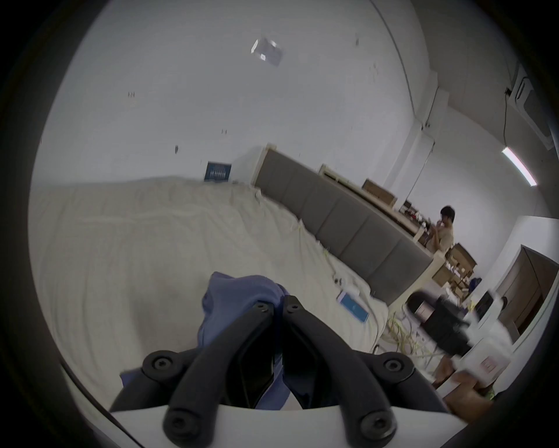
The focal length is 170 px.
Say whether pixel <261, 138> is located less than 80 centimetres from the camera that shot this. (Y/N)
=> N
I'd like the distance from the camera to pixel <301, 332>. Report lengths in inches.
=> 2.7 inches
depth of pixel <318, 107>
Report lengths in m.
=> 1.175 metres
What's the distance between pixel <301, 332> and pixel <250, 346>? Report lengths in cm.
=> 2.5 centimetres
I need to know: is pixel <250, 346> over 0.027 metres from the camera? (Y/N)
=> Y
